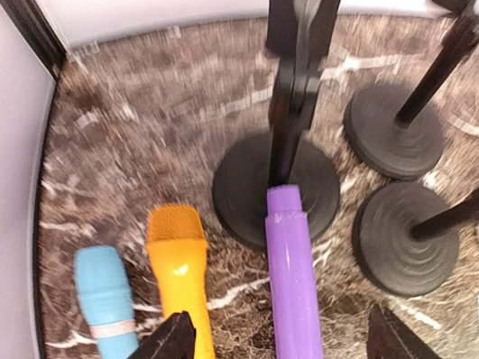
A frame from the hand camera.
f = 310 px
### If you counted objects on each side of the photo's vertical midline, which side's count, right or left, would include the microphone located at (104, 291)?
left

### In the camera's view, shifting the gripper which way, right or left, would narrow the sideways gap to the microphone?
left

